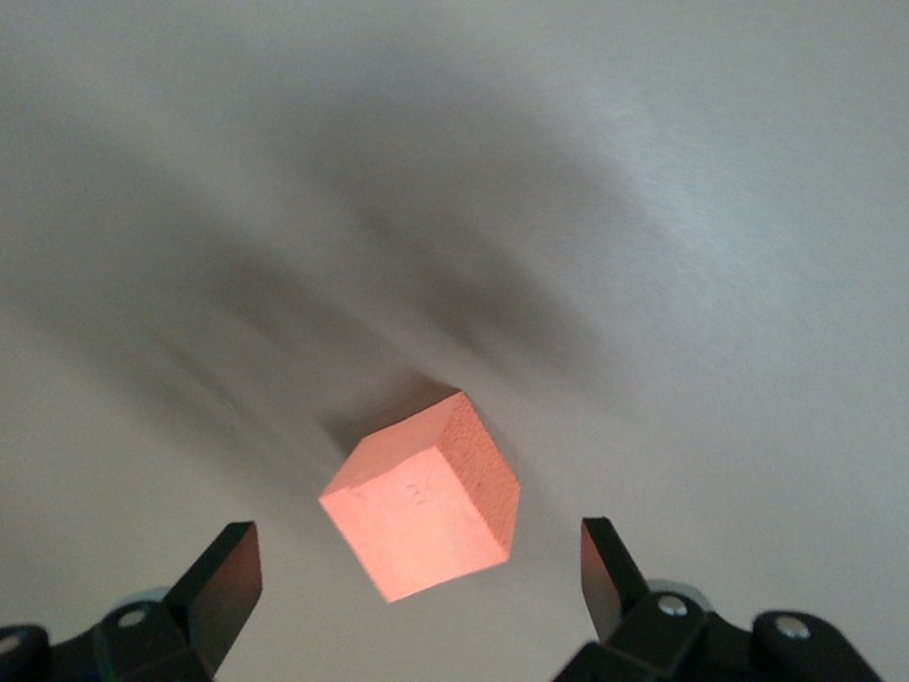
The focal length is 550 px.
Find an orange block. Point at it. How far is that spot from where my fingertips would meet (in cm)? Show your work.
Where the fingertips would meet: at (421, 543), depth: about 16.4 cm
Orange block: at (421, 500), depth: about 22.6 cm
Forward = object depth - fingertip depth = 22.6 - 16.4 = 6.2 cm
Right of the fingertips: about -0.4 cm
Down from the fingertips: about 0.5 cm
Distance = sqrt(forward^2 + right^2 + down^2) = sqrt(6.2^2 + (-0.4)^2 + 0.5^2) = 6.2 cm
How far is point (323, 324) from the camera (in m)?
0.286
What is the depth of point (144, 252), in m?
0.292
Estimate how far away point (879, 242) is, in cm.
23.2
